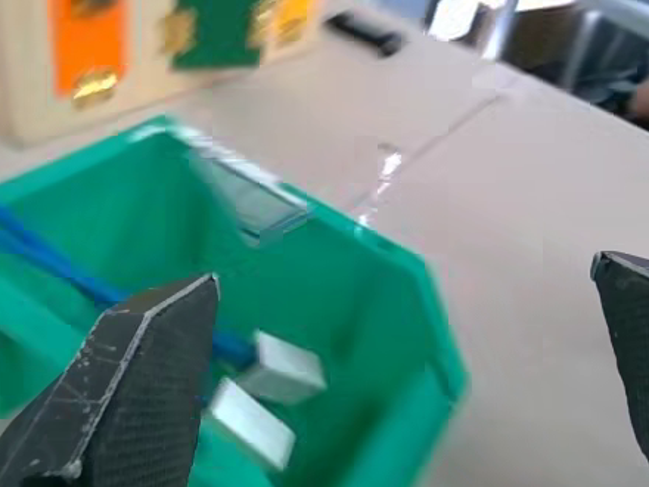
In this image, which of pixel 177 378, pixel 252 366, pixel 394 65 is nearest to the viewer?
pixel 177 378

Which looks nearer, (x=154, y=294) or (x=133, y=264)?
(x=154, y=294)

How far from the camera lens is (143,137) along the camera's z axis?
24.8cm

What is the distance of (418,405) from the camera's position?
214mm

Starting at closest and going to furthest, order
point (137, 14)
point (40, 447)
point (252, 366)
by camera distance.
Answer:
point (40, 447), point (252, 366), point (137, 14)

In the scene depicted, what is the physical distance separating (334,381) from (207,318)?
170 millimetres

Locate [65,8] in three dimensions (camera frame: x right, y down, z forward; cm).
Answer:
(-14.2, -13.0, 32.8)

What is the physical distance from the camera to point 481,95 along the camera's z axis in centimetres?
57.7

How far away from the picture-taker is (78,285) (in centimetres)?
20.5

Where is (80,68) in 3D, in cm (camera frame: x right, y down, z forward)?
(-14.5, -10.5, 35.6)

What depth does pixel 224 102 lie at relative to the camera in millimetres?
455

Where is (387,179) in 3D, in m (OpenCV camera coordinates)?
(0.045, -0.046, 0.416)

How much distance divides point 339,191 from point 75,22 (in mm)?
184

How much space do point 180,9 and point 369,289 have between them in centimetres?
25.2

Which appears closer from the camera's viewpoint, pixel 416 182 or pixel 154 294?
pixel 154 294

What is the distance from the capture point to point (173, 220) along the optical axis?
270mm

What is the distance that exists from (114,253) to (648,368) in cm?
21.6

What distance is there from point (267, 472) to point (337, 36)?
516 mm

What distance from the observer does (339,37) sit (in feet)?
2.032

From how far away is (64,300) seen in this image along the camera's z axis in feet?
0.715

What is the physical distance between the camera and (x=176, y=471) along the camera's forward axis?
0.080 m

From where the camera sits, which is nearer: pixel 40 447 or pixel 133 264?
pixel 40 447

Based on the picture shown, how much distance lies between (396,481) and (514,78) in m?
0.551
